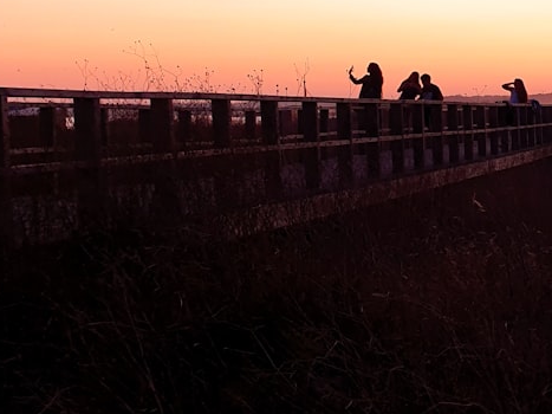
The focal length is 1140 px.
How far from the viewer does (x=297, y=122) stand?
12985 millimetres

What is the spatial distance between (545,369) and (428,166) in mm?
10290

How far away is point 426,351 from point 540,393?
894 millimetres

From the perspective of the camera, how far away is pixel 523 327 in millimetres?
7350

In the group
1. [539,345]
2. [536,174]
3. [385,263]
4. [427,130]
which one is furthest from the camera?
[536,174]

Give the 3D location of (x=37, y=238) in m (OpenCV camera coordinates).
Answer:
(-1.37, 0.18, 6.87)

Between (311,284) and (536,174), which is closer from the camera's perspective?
(311,284)

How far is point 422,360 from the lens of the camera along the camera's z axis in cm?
611

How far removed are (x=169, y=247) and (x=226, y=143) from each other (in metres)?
2.41

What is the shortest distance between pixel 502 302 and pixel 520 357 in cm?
165

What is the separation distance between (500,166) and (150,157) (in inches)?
494

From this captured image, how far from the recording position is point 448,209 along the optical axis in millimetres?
12365

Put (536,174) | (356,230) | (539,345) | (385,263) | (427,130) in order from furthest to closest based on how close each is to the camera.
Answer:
1. (536,174)
2. (427,130)
3. (356,230)
4. (385,263)
5. (539,345)

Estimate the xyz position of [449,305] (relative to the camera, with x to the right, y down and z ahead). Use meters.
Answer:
(1.07, 0.61, 7.04)

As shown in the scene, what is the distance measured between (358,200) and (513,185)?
676 cm

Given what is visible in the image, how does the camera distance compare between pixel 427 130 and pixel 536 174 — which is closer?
pixel 427 130

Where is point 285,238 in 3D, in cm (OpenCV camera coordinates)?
(7, 23, 857)

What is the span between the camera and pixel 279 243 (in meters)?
8.38

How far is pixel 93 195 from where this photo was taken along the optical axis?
7.50 metres

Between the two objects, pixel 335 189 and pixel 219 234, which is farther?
pixel 335 189

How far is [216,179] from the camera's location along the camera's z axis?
8199 mm

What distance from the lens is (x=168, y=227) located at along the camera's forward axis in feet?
23.6

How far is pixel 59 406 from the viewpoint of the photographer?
5517 millimetres
